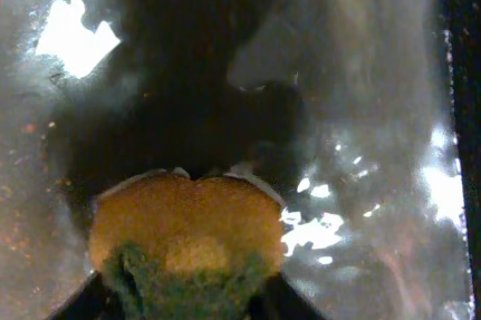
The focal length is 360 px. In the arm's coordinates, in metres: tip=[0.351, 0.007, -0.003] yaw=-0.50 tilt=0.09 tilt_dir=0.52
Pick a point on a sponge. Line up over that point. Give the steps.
Sponge: at (173, 223)
Where the gripper would land: (186, 254)
Error right in the image ≈ -0.003 m
Error up in the image ≈ 0.019 m
Image right, in the arm's axes = (cos(yaw), sin(yaw)) = (cos(-0.50), sin(-0.50)) = (0.878, -0.479)
Image up, in the arm's axes = (-sin(yaw), cos(yaw)) = (0.479, 0.878)
Move = error right × image right + error up × image up = -0.003 × (0.878, -0.479) + 0.019 × (0.479, 0.878) = (0.006, 0.018) m
Target = tip + move = (0.351, 0.007) + (0.006, 0.018) = (0.357, 0.025) m
Distance to move = √(0.006² + 0.018²) = 0.019 m
Lined up already (within 0.02 m)? 0.019 < 0.02, so yes
